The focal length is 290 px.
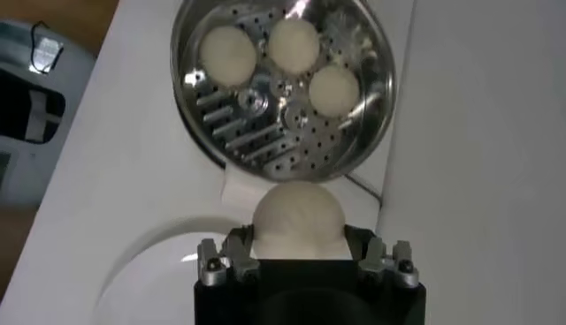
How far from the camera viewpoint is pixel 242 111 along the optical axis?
406 millimetres

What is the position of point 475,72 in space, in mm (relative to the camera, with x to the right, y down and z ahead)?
(320, -158, 492)

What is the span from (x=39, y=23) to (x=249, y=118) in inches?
41.04

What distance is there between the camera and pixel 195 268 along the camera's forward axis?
1.635 ft

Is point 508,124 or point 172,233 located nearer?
point 508,124

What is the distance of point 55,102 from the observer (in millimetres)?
898

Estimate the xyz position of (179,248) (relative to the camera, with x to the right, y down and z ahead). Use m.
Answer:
(-0.179, 0.138, 0.487)

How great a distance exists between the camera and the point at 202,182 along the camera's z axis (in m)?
0.525

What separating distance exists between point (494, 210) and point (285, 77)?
34.3 centimetres

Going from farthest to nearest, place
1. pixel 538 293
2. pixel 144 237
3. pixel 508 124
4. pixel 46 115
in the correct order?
pixel 46 115 > pixel 144 237 > pixel 508 124 > pixel 538 293

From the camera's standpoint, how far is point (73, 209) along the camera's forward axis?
46.4cm

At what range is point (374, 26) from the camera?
404 mm

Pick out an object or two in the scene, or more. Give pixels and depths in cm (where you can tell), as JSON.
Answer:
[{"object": "held baozi", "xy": [298, 221]}, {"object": "steamer", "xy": [201, 106], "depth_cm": 38.9}]

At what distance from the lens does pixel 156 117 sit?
51.6 cm

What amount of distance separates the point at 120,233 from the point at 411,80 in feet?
2.152

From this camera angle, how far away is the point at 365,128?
1.405ft

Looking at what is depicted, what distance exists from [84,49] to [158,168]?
0.785 metres

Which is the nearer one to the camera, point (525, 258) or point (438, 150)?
point (525, 258)
